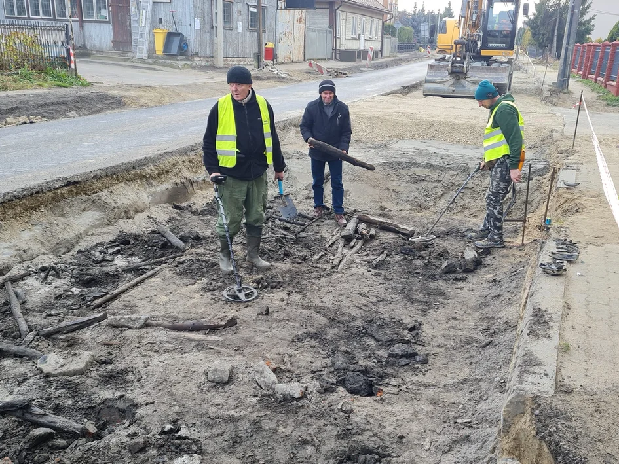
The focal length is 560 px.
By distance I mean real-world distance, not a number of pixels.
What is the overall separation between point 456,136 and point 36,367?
31.8 feet

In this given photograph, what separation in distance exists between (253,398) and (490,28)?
2023cm

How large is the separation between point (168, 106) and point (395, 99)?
7.36 metres

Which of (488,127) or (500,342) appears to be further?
(488,127)

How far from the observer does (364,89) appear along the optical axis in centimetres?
2189

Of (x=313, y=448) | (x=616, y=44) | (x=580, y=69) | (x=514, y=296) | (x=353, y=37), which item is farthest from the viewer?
(x=353, y=37)

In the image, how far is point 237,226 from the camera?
240 inches

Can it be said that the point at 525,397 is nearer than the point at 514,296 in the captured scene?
Yes

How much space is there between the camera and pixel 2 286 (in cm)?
542

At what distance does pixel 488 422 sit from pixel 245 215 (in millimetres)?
3704

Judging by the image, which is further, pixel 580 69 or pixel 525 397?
pixel 580 69

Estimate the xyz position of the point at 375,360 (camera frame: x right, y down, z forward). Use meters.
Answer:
(0.54, 1.05, 4.57)

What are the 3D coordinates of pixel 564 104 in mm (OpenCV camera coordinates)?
(8626, -4323, 18833)

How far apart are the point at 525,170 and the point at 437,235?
2.51m

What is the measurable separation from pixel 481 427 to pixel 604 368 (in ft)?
2.82

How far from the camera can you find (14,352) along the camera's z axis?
175 inches

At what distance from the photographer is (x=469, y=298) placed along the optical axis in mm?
5841

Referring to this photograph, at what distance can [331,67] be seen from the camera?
34545mm

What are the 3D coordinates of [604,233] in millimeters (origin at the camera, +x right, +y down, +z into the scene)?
(3160, 21, 5958)

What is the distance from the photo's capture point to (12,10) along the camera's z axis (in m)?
27.2

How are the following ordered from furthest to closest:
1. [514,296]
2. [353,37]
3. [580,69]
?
1. [353,37]
2. [580,69]
3. [514,296]

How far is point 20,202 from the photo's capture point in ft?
20.2

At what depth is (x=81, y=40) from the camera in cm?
2900
